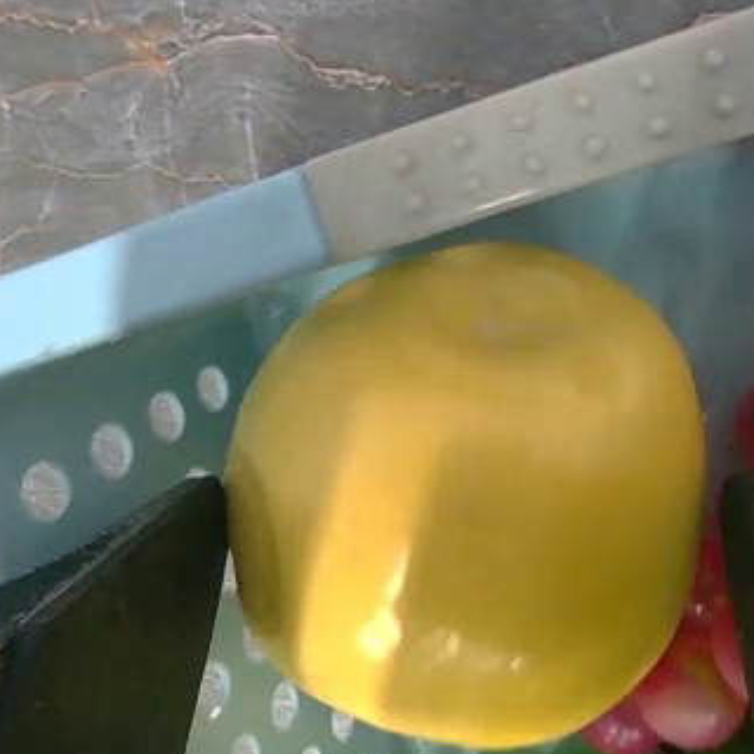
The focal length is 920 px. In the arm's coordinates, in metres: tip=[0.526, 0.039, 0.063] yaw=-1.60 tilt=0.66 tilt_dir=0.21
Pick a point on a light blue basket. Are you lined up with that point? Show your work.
Light blue basket: at (78, 380)
Where the gripper would land if it went straight down: (468, 491)
Error right in the picture ≈ -0.050 m
Error up in the picture ≈ 0.024 m
Picture right, in the arm's axes = (cos(yaw), sin(yaw)) = (cos(-1.60), sin(-1.60)) = (-0.029, -1.000)
Picture up, in the arm's axes = (-sin(yaw), cos(yaw)) = (1.000, -0.029)
Move = error right × picture right + error up × picture up = -0.050 × (-0.029, -1.000) + 0.024 × (1.000, -0.029) = (0.025, 0.049) m
Target = tip + move = (0.526, 0.039) + (0.025, 0.049) = (0.551, 0.088) m
Length of the move = √(0.025² + 0.049²) = 0.055 m
Lined up (within 0.02 m)? 0.055 ≥ 0.02, so no
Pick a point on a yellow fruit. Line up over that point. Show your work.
Yellow fruit: at (465, 455)
Where the gripper would land if it went straight down: (468, 491)
Error right in the picture ≈ 0.006 m
Error up in the picture ≈ 0.017 m
Picture right, in the arm's axes = (cos(yaw), sin(yaw)) = (cos(-1.60), sin(-1.60)) = (-0.029, -1.000)
Picture up, in the arm's axes = (-sin(yaw), cos(yaw)) = (1.000, -0.029)
Move = error right × picture right + error up × picture up = 0.006 × (-0.029, -1.000) + 0.017 × (1.000, -0.029) = (0.017, -0.006) m
Target = tip + move = (0.526, 0.039) + (0.017, -0.006) = (0.543, 0.033) m
Length of the move = √(0.017² + (-0.006)²) = 0.018 m
Lined up before the move (within 0.02 m)? 0.018 < 0.02, so yes
